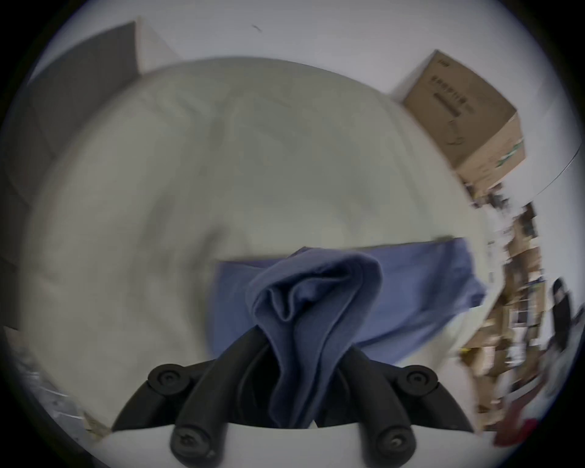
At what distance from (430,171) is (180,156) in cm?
75.0

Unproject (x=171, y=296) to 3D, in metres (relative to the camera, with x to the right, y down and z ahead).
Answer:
(-0.121, 0.062, 0.139)

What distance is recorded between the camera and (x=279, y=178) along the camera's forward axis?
0.772 feet

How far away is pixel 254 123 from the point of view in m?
0.280

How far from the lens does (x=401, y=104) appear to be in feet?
2.414

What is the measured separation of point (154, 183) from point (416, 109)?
1.185 m

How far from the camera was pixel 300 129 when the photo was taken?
0.309 m

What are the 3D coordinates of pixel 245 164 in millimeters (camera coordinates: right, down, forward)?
(-67, -101, 229)

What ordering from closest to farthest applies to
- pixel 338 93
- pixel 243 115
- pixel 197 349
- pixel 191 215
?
pixel 197 349, pixel 191 215, pixel 243 115, pixel 338 93

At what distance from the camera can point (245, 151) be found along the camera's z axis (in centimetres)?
24.1

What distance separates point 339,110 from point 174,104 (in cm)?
45.6

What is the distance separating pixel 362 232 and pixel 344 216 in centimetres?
3.6

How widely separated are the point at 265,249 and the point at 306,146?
20.8cm

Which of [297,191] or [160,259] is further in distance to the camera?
[297,191]

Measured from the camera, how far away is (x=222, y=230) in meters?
0.181

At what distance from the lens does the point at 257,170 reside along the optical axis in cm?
23.1

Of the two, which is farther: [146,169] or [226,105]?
[226,105]

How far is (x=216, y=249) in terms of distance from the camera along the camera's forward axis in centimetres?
17.1

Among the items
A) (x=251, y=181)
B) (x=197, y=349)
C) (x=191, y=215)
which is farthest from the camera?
(x=251, y=181)

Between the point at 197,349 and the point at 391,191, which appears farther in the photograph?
the point at 391,191

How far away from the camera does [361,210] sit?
0.258 meters

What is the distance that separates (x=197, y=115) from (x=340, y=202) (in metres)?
0.319

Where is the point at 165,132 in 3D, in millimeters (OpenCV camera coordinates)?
(-227, -183, 217)
